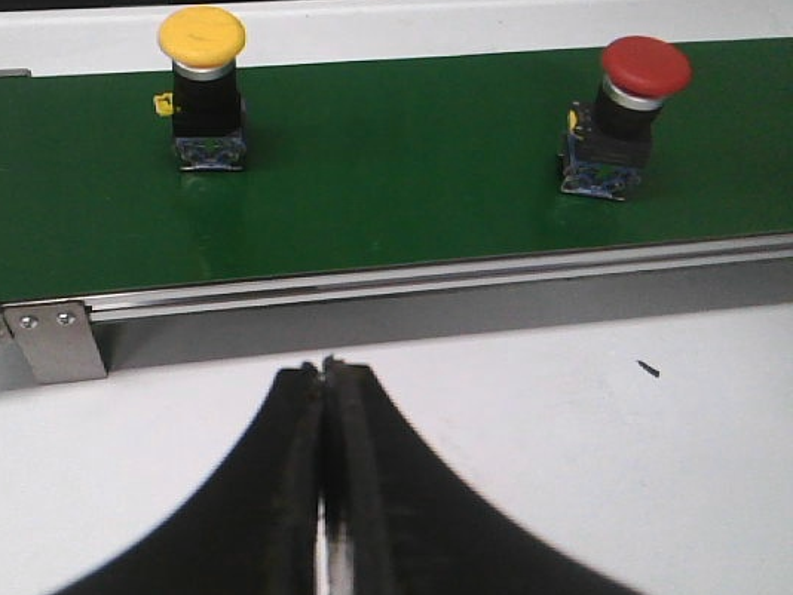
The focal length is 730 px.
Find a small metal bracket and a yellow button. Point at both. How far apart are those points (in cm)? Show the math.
Small metal bracket: pixel (52, 333), depth ≈ 33.2 cm
Yellow button: pixel (201, 36), depth ≈ 32.1 cm
Offset in the image plane ≈ 14.9 cm
Depth offset = 33.2 − 32.1 = 1.1 cm
Distance = √(offset in the image plane² + depth offset²) = √(14.9² + 1.1²) = 14.9 cm
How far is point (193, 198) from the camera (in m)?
0.358
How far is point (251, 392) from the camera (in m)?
0.373
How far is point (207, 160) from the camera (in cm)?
36.5
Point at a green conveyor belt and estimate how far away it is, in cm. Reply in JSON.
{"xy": [6, 190], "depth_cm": 35.5}
